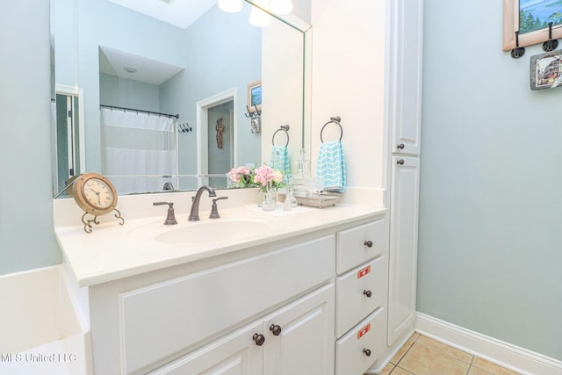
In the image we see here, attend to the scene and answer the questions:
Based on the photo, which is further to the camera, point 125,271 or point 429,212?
point 429,212

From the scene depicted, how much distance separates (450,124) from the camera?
1594 mm

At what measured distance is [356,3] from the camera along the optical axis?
147 cm

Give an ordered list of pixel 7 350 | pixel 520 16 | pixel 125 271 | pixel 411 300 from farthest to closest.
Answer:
pixel 411 300
pixel 520 16
pixel 7 350
pixel 125 271

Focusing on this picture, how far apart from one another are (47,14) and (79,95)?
26 centimetres

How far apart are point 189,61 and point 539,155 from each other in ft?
5.76

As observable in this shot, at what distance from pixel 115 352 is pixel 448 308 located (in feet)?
5.88

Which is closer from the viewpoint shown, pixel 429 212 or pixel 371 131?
pixel 371 131

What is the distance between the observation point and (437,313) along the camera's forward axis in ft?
5.53

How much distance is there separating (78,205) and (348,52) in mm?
1476

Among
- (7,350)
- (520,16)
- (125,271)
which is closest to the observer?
(125,271)

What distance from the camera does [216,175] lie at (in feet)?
4.58

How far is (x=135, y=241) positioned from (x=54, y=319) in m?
0.49

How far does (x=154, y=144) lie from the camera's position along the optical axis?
3.88 ft

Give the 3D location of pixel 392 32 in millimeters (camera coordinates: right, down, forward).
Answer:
(572, -794, 1374)

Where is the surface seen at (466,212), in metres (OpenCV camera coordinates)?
(1.07, 0.15, 1.55)

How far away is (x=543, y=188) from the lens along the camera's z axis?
4.32 feet

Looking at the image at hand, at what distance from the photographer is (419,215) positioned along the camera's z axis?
1.72 m

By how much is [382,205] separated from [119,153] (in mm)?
1237

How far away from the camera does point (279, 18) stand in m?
1.64

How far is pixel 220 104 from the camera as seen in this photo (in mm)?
1425

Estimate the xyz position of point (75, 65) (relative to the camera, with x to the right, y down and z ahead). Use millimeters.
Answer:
(-745, -441, 973)

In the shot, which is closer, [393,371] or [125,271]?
[125,271]
